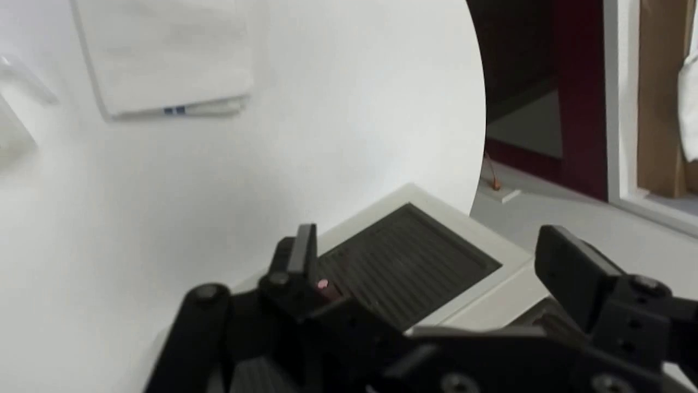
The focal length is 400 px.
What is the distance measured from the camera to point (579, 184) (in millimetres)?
1007

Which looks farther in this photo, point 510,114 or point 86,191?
point 510,114

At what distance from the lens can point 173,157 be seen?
48.9cm

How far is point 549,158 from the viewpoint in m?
1.062

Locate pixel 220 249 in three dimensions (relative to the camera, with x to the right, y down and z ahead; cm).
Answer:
(-18.3, 7.2, 55.9)

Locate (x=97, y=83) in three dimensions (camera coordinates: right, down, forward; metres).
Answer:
(-0.270, -0.122, 0.426)

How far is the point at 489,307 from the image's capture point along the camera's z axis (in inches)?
16.51

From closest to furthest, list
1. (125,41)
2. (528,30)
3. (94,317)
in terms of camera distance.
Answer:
(125,41) < (94,317) < (528,30)

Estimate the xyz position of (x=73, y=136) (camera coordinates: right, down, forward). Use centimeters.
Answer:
(-30.7, -6.8, 44.4)

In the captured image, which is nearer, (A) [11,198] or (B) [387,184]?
(A) [11,198]

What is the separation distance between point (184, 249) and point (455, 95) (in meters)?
0.456

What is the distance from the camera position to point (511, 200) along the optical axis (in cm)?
103.8

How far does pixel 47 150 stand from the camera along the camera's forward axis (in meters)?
0.441

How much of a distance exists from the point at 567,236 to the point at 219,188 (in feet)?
1.489

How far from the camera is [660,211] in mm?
820

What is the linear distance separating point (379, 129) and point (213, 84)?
23.5 cm

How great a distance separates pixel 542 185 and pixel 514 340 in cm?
106.7

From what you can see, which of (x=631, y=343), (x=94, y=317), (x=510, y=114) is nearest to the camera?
(x=631, y=343)

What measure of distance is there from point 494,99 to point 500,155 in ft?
0.544

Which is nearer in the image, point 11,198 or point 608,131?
point 11,198

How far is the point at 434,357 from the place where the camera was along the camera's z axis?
0.259ft

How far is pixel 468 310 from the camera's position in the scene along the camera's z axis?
0.422 metres

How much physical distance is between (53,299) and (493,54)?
1.074 meters
